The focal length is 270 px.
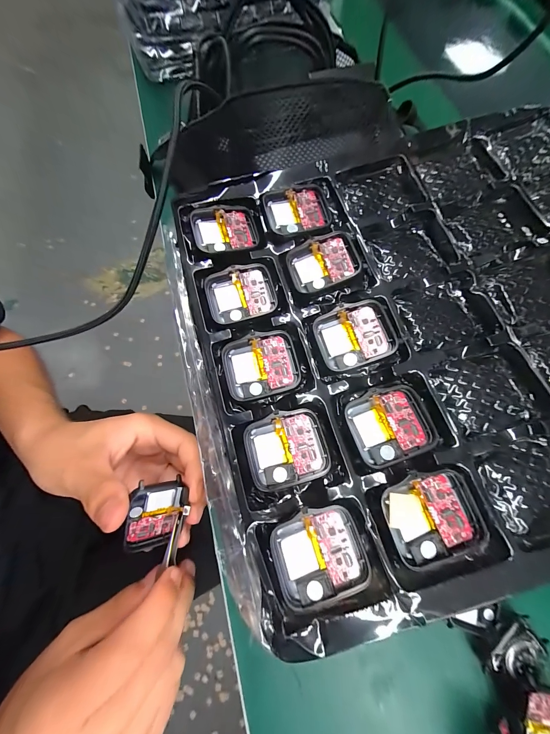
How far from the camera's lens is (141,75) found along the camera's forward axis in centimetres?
40.1

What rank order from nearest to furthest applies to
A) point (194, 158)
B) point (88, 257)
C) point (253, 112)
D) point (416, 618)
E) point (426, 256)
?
point (416, 618) → point (426, 256) → point (253, 112) → point (194, 158) → point (88, 257)

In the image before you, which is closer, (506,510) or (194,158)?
(506,510)

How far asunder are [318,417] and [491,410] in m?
0.09

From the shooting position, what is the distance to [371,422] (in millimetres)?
150

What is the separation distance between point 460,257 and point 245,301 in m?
0.14

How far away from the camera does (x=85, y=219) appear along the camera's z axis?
1317 millimetres

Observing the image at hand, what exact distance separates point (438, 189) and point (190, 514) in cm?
28.5

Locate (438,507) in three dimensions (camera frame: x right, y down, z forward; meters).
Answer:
(0.079, 0.067, 0.131)

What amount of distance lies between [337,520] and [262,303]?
0.13 meters

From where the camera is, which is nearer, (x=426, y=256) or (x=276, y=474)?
(x=276, y=474)

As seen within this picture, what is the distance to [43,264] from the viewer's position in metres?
1.21

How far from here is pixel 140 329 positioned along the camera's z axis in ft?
3.48

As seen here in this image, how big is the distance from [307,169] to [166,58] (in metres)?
0.39

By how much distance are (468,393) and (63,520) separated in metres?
0.41

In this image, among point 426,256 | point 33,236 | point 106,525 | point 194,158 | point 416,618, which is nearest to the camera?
point 416,618

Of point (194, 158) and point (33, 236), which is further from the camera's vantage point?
point (33, 236)

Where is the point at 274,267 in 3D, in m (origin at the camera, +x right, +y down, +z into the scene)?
(-0.001, -0.066, 0.181)

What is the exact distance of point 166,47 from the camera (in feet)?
1.22

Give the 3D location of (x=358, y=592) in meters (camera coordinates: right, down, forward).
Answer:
(0.038, 0.102, 0.123)

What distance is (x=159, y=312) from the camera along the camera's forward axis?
3.533 feet

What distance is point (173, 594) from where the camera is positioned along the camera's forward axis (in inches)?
6.36

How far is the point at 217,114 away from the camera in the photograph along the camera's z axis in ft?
0.90
